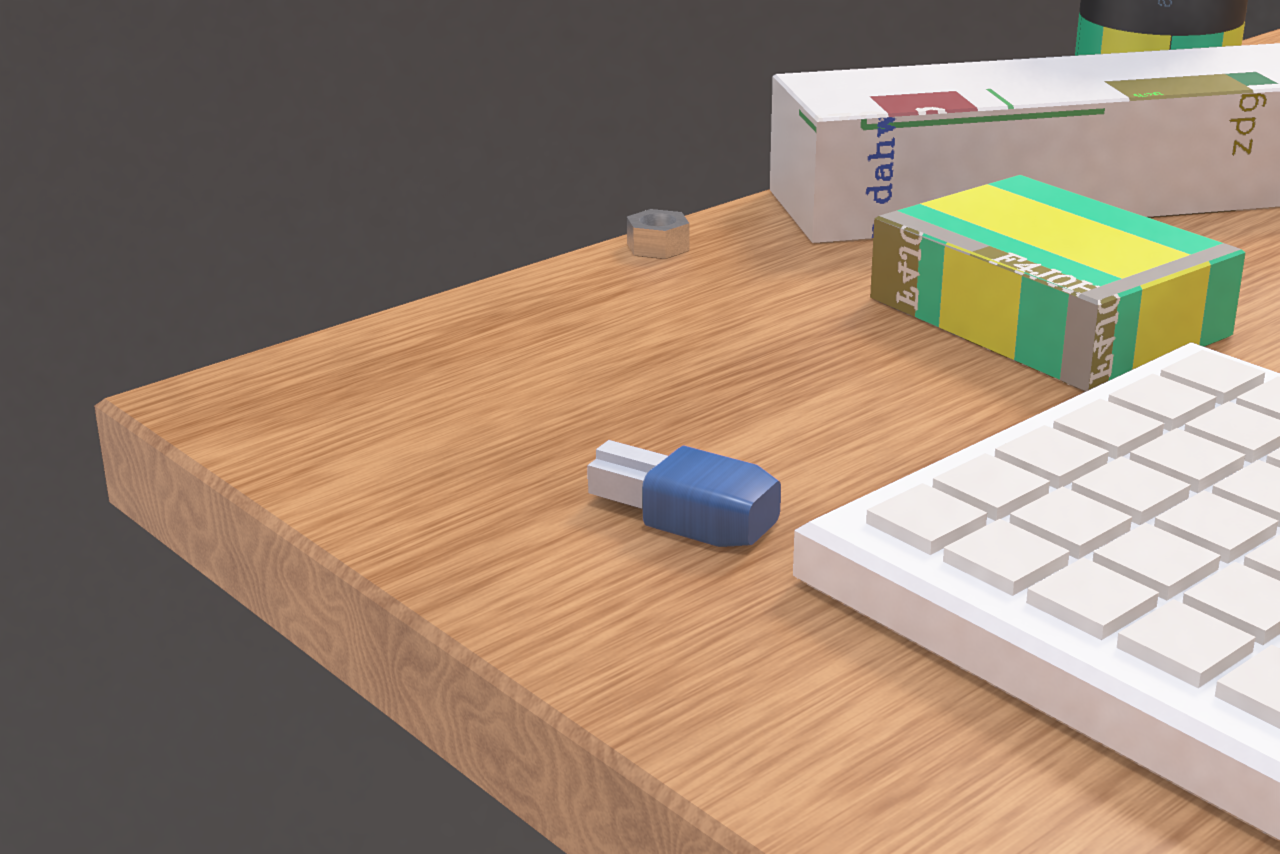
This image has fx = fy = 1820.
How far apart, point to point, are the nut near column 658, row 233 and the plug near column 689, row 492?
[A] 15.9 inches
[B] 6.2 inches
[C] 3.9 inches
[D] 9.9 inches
B
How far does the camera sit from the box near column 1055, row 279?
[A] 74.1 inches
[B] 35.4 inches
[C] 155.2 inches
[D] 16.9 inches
D
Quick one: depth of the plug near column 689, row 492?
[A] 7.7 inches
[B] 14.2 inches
B
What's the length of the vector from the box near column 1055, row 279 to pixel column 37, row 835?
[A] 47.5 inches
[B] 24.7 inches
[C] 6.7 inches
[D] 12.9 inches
B
